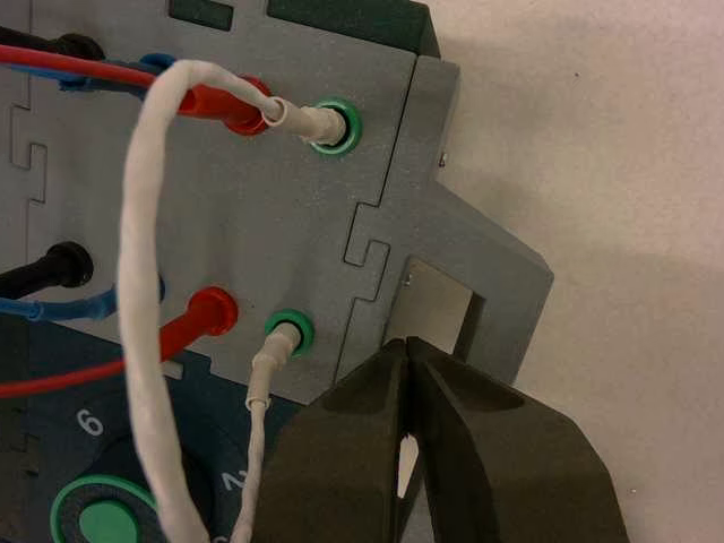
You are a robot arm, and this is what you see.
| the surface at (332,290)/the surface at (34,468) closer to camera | The surface at (332,290) |
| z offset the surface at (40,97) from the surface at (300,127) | 1.3 inches |
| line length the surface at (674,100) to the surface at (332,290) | 5.7 inches |
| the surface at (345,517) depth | 2.7 inches |
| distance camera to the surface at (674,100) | 6.7 inches |
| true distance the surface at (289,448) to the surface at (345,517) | 0.5 inches |
